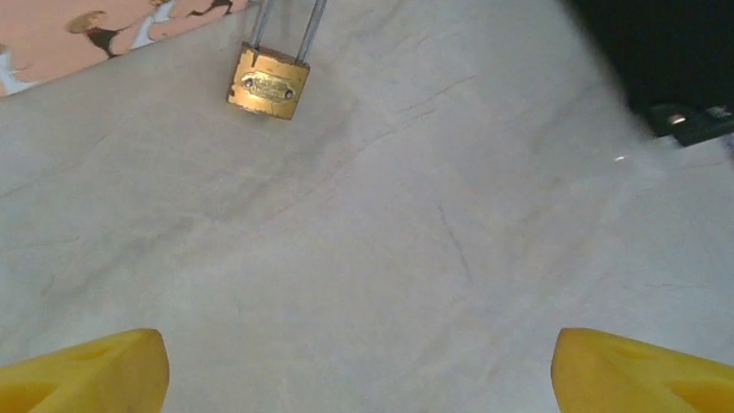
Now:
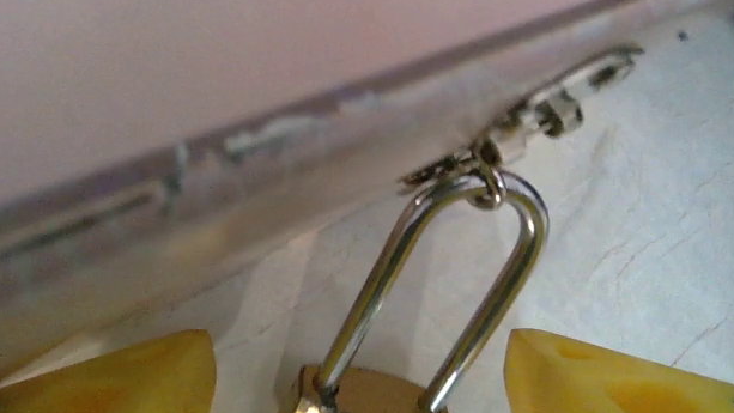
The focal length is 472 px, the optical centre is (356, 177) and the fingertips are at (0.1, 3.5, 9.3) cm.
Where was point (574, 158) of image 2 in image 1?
out of view
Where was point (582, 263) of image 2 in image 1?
[393, 38]
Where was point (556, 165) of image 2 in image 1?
out of view
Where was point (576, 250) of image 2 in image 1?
[390, 32]
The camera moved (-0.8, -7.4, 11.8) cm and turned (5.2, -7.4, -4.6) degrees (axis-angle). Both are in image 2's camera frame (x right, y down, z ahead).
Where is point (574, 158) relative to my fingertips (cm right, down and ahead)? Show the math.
Match in image 1: out of view, so can't triangulate
Depth ≈ 15.0 cm
Right of the camera = (x - centre x) · depth / focal length = (574 - 356) · 15.0 / 472 = 6.9 cm
Down from the camera = (y - centre y) · depth / focal length = (158 - 177) · 15.0 / 472 = -0.6 cm
From the fingertips = (right, down, depth) - fingertips = (6.9, -0.6, 15.0) - (0.1, 3.5, 9.3) = (6.8, -4.1, 5.7) cm
Between the fingers? no
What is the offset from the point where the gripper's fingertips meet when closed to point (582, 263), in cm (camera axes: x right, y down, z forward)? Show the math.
Match in image 1: (393, 38)
Lens distortion: small
With the camera's turn undone = (393, 38) rotated by (-5.2, 7.4, 4.6) degrees = (463, 87)
Parallax in y = 87 - 263 = -176 px
Pixels from centre = 87 - 177 = -90 px
Depth = (focal length · move down - pixels from centre · move ahead) / parallax = (472 · (-7.4) - (-90) · 11.8) / (-176) = (-3492.8 - (-1062)) / (-176) = -2430.8 / (-176) = 13.8 cm
Right of the camera = (x - centre x) · depth / focal length = (582 - 356) · 13.8 / 472 = 6.6 cm
Down from the camera = (y - centre y) · depth / focal length = (263 - 177) · 13.8 / 472 = 2.5 cm
From the fingertips = (right, down, depth) - fingertips = (6.6, 2.5, 13.8) - (0.1, 3.5, 9.3) = (6.5, -1.0, 4.5) cm
Between the fingers? no
